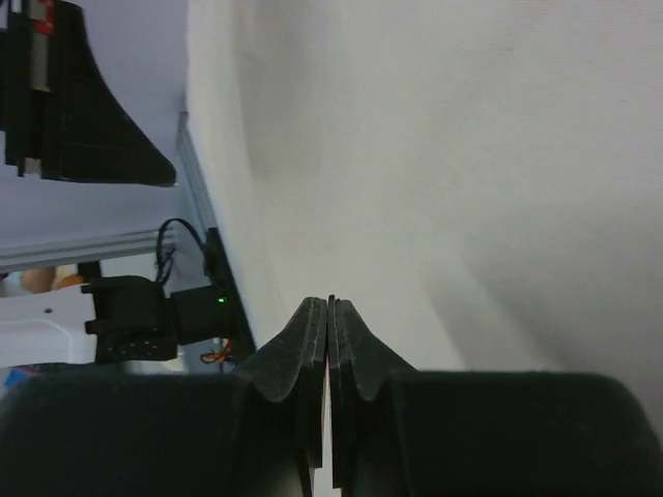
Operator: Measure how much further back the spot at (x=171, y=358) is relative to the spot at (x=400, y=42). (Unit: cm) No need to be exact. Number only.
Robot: 28
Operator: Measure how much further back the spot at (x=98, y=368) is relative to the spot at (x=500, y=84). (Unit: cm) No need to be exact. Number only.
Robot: 28
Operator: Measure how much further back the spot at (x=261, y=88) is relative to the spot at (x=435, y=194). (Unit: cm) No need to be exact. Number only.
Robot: 13
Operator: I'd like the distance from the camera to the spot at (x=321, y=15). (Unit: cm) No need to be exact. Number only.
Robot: 21
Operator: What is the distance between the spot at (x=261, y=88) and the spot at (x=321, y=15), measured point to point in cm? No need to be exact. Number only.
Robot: 10
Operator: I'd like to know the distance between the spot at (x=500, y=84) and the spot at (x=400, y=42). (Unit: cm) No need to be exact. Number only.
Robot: 6
